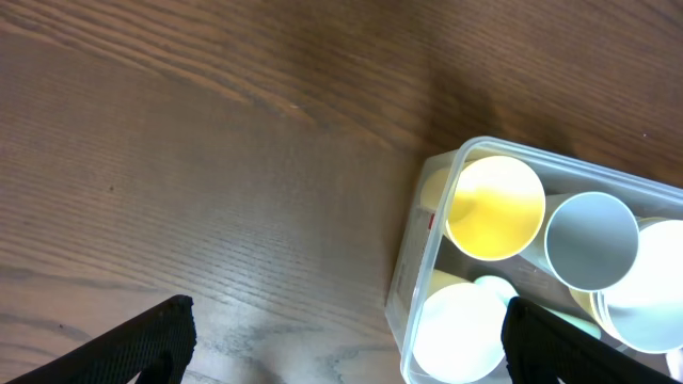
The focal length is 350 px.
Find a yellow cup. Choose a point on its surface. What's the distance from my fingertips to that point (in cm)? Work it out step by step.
Where the fingertips would meet: pixel (341, 315), depth ≈ 9.5 cm
Yellow cup: pixel (494, 222), depth ≈ 28.6 cm
Forward = object depth - fingertip depth = 28.6 - 9.5 = 19.1 cm
Right of the fingertips ≈ 12.5 cm
Down from the fingertips ≈ -0.9 cm
Distance = √(forward² + right² + down²) = √(19.1² + 12.5² + (-0.9)²) = 22.8 cm
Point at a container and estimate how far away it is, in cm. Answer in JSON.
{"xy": [568, 175], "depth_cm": 25.5}
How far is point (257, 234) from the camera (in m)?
0.32
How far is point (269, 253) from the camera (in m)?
0.32
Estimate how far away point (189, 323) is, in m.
0.10
